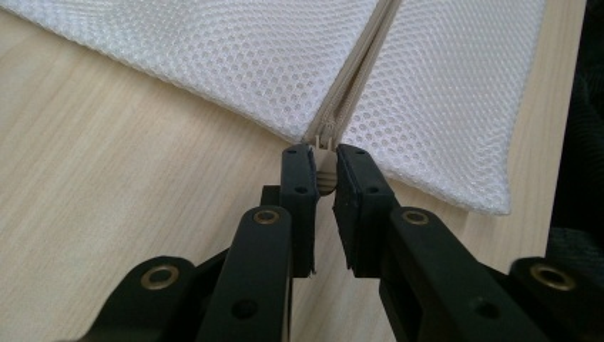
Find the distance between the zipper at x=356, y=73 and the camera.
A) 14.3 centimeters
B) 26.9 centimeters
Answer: A
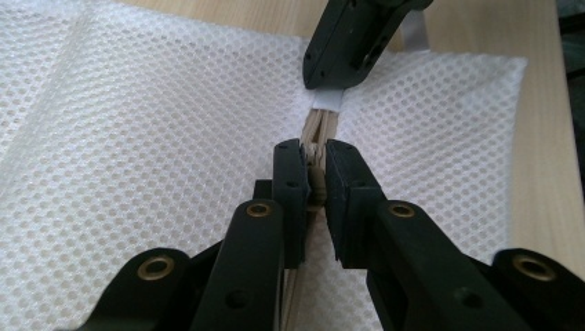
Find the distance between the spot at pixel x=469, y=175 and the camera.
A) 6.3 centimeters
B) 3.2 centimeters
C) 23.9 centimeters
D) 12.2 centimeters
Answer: D
